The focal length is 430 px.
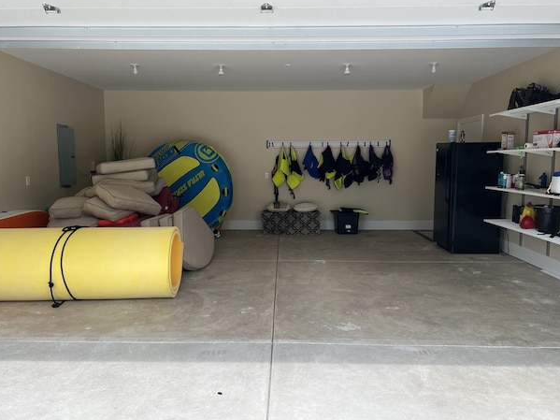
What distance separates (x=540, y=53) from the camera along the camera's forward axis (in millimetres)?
4695

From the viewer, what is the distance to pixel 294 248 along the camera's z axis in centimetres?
606

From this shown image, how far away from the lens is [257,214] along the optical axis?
758 centimetres

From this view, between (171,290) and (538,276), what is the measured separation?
3.79 m

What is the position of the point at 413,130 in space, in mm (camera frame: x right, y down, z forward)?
(2308, -1372, 7379)

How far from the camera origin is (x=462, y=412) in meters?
2.17

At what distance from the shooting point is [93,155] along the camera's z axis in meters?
6.74

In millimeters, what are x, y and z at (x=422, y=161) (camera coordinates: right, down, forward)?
(2474, -846, 7441)

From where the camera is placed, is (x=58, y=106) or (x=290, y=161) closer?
(x=58, y=106)

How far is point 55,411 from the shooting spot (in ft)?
7.18

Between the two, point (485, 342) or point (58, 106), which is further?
point (58, 106)

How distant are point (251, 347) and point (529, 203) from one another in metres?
3.68

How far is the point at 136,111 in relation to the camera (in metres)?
7.34

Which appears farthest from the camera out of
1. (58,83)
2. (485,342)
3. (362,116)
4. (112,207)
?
(362,116)

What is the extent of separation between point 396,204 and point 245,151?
283 centimetres

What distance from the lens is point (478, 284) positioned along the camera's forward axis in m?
4.26

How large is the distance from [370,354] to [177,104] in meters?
5.84

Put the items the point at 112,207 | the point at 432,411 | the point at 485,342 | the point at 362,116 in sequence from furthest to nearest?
the point at 362,116 → the point at 112,207 → the point at 485,342 → the point at 432,411

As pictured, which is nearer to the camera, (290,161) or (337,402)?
(337,402)

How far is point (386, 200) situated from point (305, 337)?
4921 millimetres

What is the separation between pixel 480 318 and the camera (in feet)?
11.1

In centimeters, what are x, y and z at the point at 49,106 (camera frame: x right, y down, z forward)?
(-295, -133, 545)

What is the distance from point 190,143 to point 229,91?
122 centimetres
